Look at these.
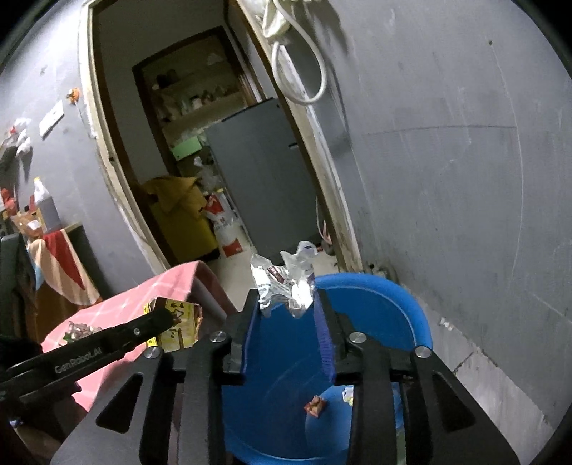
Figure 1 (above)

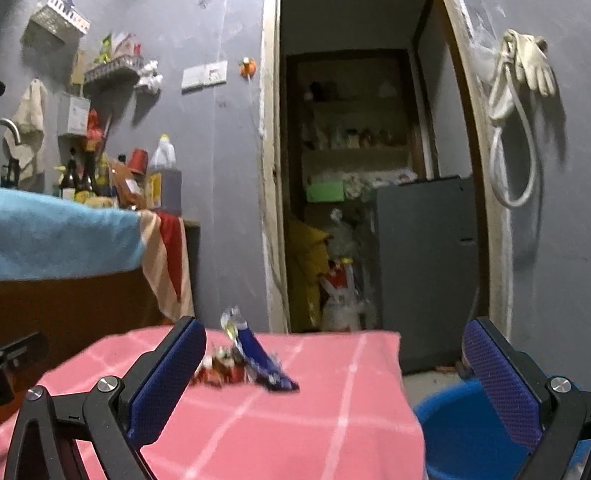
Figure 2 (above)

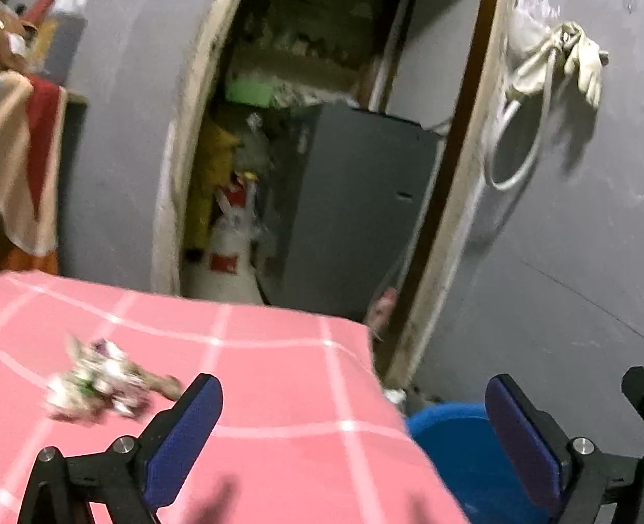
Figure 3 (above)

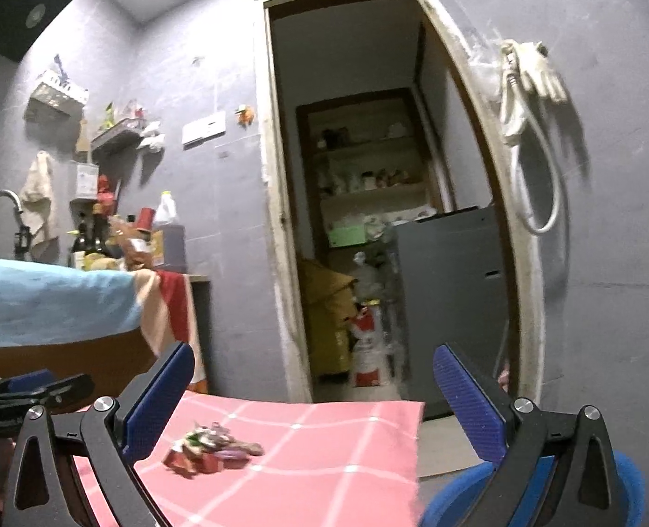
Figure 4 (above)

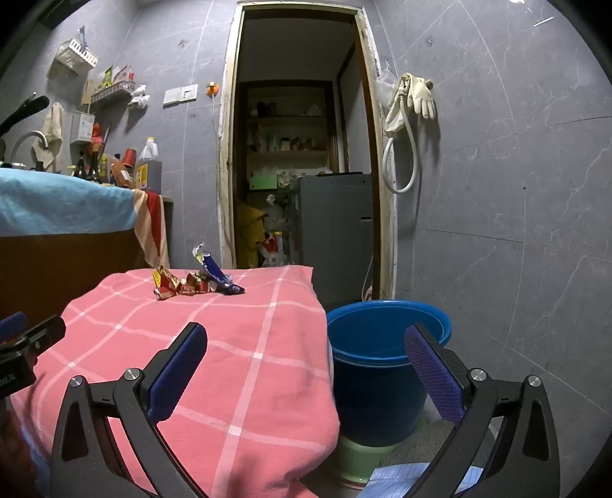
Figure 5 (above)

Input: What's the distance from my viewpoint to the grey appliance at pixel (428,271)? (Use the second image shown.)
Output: 1.178 meters
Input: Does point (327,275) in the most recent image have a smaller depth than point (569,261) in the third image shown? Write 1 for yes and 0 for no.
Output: 0
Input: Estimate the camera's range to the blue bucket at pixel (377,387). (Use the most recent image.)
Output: 0.319 meters
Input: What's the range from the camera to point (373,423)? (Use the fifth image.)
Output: 0.351 meters
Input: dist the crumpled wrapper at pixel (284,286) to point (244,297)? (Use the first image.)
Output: 1.083 meters
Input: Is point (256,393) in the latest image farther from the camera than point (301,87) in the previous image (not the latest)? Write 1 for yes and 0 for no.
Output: 0
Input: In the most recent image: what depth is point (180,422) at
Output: 0.131 meters
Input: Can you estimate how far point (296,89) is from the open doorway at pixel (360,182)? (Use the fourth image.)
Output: 0.904 meters
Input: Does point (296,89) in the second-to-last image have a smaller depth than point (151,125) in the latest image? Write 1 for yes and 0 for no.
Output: 0
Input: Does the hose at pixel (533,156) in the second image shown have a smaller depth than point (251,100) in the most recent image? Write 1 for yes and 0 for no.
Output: 1
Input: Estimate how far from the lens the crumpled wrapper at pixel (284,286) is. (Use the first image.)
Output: 0.119 meters
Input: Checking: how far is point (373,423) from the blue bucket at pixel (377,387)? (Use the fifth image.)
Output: 0.116 meters
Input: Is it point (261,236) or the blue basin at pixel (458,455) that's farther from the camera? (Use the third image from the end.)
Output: point (261,236)
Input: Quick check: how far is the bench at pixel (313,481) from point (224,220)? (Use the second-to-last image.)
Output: 0.747 meters
